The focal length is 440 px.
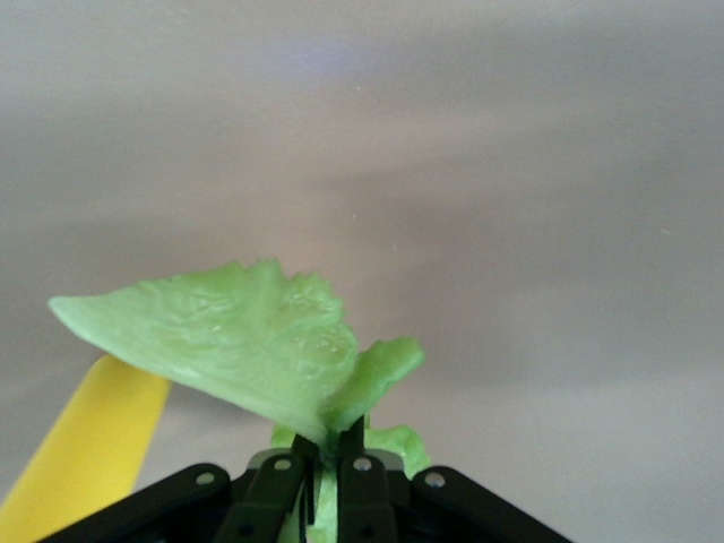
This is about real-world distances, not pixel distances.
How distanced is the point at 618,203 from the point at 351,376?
0.193 m

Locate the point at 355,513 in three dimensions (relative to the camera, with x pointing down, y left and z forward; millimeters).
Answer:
(51, 2, 92)

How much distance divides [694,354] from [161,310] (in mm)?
357

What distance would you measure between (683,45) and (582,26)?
0.174 ft

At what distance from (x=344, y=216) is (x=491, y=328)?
125 millimetres

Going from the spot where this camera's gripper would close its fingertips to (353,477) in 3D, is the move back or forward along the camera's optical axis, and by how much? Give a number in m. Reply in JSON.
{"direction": "back", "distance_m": 0.052}

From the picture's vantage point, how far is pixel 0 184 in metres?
0.214

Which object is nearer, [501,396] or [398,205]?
[398,205]

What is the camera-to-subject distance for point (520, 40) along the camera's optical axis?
200 millimetres

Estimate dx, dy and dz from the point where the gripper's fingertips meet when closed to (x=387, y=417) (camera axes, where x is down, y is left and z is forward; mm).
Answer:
(46, -27, 157)

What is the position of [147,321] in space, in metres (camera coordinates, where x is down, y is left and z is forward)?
(0.013, 0.059, 0.118)

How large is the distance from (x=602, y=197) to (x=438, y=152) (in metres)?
0.100

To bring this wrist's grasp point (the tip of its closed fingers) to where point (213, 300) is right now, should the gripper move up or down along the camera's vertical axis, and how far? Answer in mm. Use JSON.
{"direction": "up", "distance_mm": 52}

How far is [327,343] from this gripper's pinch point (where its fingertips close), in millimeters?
41

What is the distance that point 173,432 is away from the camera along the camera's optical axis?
1.021 ft

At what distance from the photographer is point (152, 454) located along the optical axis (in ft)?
1.052

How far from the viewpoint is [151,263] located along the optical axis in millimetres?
242

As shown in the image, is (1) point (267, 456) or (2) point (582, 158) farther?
(2) point (582, 158)

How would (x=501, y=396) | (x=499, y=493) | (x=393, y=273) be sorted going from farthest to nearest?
1. (x=499, y=493)
2. (x=501, y=396)
3. (x=393, y=273)

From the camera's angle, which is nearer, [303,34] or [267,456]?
[267,456]

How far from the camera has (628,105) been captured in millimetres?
220

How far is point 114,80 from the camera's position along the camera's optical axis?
194 millimetres

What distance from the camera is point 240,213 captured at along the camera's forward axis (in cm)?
23.1

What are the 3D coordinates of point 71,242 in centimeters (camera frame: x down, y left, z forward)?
(-1.6, 15.6, 23.2)

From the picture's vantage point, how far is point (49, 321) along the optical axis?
0.256 meters

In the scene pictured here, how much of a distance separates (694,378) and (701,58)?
23.4 cm

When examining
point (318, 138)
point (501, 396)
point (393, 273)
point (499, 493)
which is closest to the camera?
point (318, 138)
